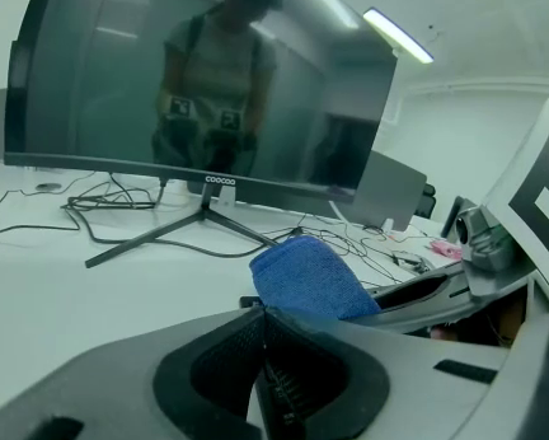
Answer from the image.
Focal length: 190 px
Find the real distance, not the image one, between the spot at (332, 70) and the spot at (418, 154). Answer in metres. Approximately 3.710 metres.
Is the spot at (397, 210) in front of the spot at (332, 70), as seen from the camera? No.
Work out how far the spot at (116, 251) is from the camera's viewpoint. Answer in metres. Approximately 0.200 metres.
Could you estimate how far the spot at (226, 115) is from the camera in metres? Approximately 0.226 metres.
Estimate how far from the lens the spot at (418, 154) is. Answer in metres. Approximately 2.892 metres.
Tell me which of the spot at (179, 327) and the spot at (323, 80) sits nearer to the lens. The spot at (179, 327).
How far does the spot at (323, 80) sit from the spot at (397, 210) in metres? Approximately 0.554 metres.
